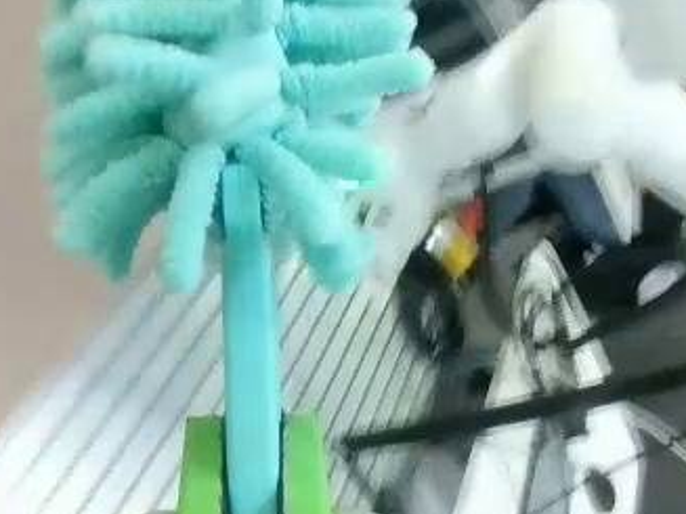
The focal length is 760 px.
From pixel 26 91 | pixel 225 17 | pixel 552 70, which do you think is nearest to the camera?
pixel 225 17

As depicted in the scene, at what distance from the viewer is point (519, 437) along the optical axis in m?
1.036

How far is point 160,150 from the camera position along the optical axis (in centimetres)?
12.3

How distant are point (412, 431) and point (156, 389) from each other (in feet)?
0.788

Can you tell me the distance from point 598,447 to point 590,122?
2.153ft

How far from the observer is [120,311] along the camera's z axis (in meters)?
0.514

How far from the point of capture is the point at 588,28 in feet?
2.733

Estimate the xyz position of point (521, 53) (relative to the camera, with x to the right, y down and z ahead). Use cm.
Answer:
(21.1, -23.5, 85.3)

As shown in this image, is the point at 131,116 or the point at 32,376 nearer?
the point at 131,116

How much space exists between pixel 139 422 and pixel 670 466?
2523mm

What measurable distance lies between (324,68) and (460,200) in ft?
3.117

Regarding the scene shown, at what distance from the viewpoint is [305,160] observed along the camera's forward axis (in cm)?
13.3

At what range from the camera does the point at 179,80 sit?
0.116 meters

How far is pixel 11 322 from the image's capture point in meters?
0.438

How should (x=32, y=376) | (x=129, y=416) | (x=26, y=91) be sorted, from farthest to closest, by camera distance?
(x=129, y=416), (x=26, y=91), (x=32, y=376)

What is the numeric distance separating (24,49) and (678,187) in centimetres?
72.5

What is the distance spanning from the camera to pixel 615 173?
2.097 metres

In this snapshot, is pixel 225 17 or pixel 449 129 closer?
pixel 225 17

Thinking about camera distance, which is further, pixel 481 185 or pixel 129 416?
pixel 481 185

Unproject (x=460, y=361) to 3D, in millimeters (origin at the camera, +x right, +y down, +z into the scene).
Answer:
(174, 152, 1101)

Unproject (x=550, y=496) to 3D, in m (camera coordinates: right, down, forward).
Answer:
(0.309, 0.343, 1.047)

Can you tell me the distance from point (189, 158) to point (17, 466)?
1.719 ft

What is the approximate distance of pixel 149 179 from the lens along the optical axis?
123 millimetres
